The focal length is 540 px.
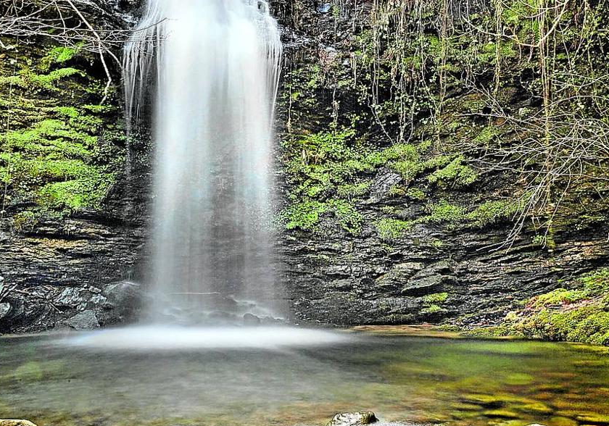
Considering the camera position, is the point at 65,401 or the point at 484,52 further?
the point at 484,52

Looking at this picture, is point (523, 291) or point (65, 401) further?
point (523, 291)

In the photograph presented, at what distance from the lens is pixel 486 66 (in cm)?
1051

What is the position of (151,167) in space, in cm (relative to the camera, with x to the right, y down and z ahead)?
(-308, -92, 1097)

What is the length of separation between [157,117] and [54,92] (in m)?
2.03

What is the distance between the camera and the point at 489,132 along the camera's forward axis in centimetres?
1017

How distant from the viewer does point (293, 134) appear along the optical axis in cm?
1153

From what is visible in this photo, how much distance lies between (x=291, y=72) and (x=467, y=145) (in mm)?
4214

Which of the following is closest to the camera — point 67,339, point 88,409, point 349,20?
point 88,409

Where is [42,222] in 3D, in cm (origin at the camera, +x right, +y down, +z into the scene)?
(-463, 17, 967)

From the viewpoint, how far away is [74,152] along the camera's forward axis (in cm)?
1054

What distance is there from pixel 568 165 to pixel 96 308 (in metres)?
7.70

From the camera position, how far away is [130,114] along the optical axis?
36.6 feet

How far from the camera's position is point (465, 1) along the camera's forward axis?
11.1 metres

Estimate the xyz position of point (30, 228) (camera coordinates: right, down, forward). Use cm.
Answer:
(-479, 27, 956)

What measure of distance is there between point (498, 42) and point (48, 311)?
9.21 meters

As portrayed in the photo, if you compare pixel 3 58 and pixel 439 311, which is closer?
pixel 439 311

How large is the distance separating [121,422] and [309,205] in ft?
24.9

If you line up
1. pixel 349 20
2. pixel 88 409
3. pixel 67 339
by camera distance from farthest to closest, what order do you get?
pixel 349 20, pixel 67 339, pixel 88 409

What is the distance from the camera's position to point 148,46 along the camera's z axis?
11067 millimetres

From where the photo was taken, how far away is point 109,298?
9.41 m

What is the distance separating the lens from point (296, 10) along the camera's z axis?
40.2 ft

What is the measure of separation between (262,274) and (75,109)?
502 centimetres
